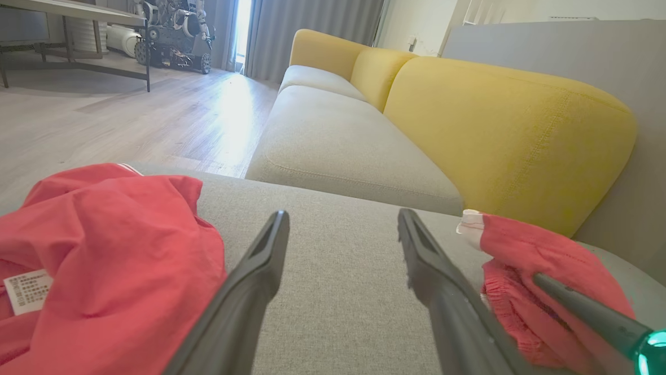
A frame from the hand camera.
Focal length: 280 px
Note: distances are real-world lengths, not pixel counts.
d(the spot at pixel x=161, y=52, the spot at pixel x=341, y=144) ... 286 cm
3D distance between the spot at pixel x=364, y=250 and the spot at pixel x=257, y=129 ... 162 cm
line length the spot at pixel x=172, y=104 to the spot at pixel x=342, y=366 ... 205 cm
